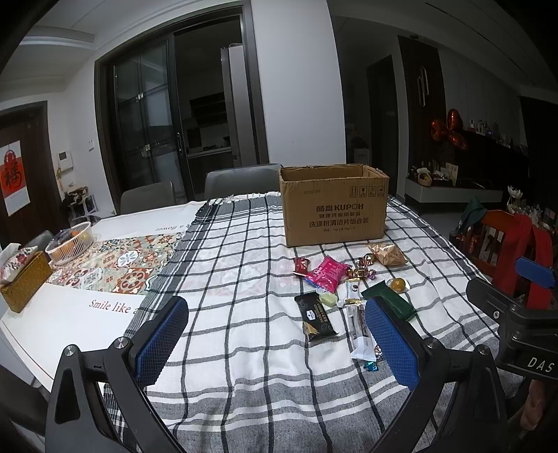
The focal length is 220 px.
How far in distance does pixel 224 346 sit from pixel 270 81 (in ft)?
5.217

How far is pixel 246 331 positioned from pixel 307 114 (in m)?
1.502

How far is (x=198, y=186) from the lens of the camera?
352.0 cm

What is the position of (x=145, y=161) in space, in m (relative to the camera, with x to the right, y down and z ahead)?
(-1.187, -0.688, 1.591)

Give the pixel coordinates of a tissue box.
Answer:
(21, 275)

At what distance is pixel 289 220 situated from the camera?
441 mm

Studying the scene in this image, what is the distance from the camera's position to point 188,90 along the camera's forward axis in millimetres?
2898

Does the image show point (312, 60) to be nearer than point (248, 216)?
No

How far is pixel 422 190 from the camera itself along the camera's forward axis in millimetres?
1938

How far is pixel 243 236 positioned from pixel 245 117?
1329mm

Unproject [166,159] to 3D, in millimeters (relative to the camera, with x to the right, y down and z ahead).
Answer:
(-952, -677, 1597)

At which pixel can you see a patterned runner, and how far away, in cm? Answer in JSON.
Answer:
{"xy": [115, 261], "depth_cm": 49.7}

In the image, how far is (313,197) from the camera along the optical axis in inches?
16.34

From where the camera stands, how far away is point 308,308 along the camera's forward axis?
304mm

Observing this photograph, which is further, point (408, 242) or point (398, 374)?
point (408, 242)

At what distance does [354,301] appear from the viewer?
31.0 centimetres

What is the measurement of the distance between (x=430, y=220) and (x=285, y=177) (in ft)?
7.629

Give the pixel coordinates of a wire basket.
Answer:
[70, 242]

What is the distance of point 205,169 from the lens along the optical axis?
340.5cm

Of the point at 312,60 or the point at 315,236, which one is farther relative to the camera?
the point at 312,60
